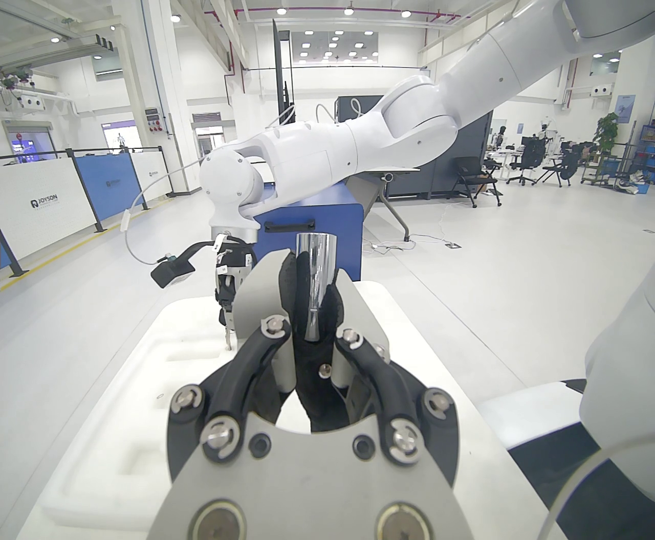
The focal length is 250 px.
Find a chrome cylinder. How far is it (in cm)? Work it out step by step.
Pixel: (318, 254)
Endpoints: (312, 341), (317, 232)
Apparent size = √((317 - 312)² + (341 - 232)²) = 109 px
Actual size ≈ 5.4 cm
Distance from the camera = focal length × actual size / apparent size = 250 × 5.4 / 109 = 12.4 cm
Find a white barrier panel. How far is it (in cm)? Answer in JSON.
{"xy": [47, 203], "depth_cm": 277.9}
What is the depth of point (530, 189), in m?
4.75
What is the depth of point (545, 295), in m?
1.66
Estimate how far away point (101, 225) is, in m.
3.68
